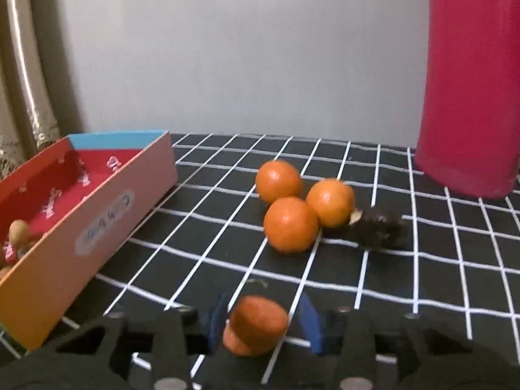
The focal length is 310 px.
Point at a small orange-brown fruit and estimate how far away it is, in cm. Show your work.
Location: (291, 222)
Opposite edges: (267, 211), (314, 240)
Span in the image = √((314 − 267)² + (240 − 211)²) = 55 px
Actual span ≈ 3.9 cm
Depth = focal length × actual span ÷ span in the image = 310 × 3.9 ÷ 55 = 22.0 cm
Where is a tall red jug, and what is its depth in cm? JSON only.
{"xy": [486, 61], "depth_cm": 20.5}
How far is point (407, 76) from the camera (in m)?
0.35
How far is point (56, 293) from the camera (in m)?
0.18
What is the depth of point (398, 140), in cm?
40.0
